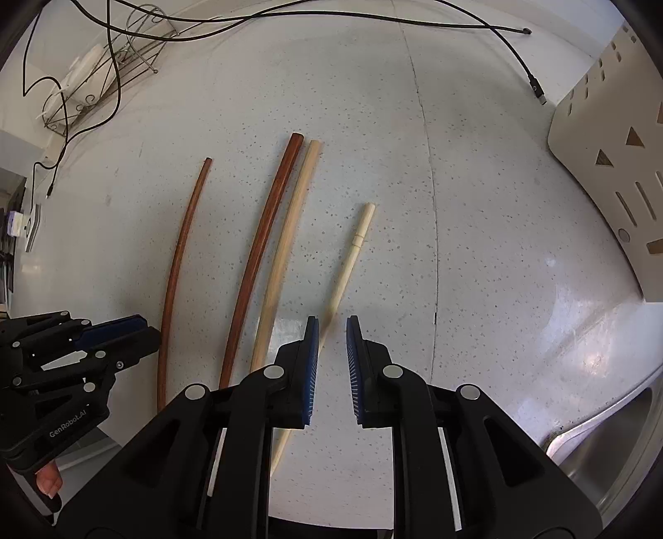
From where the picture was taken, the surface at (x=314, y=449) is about 13.7 cm away.
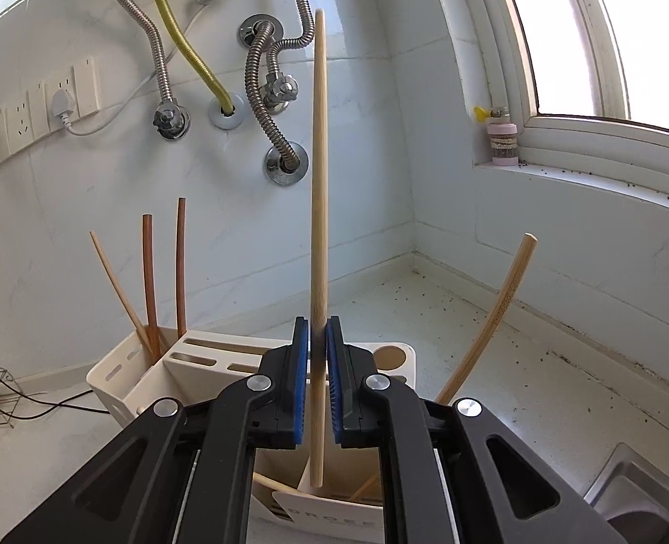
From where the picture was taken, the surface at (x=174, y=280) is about 40.3 cm away.
